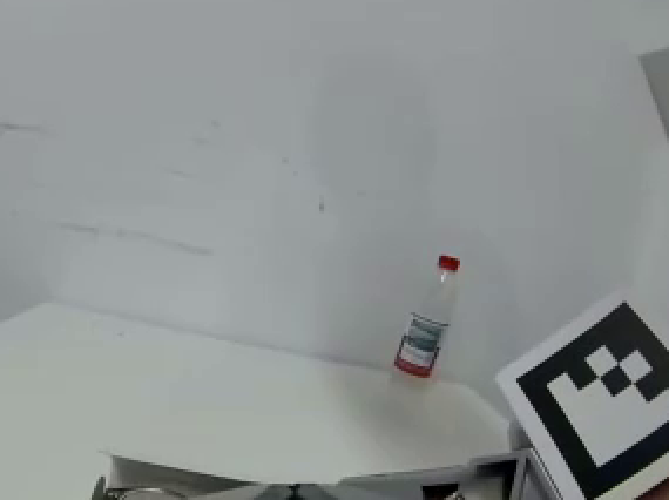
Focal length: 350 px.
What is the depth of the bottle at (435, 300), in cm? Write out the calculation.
Actual size ≈ 19.9 cm
Opposite edges: (410, 374), (451, 257)
Size in pixels = √((451 − 410)² + (374 − 257)²) = 124 px
Distance from the camera = focal length × actual size / size in pixels = 350 × 19.9 / 124 = 56.2 cm
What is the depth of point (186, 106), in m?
0.537
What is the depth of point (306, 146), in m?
0.569
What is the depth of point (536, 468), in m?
0.104
